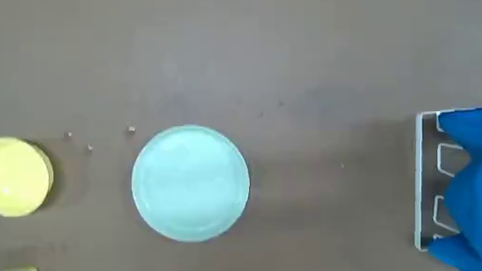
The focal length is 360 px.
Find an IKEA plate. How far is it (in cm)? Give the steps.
Position in the image: (190, 183)
Edge pixels: (132, 183), (249, 183)
Size in pixels = 249 - 132 = 117 px
True size ~ 18.5 cm
Distance from the camera = focal length * true size / size in pixels = 360 * 18.5 / 117 = 56.9 cm
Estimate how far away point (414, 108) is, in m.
0.569
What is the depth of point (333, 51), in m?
0.555
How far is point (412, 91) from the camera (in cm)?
56.5
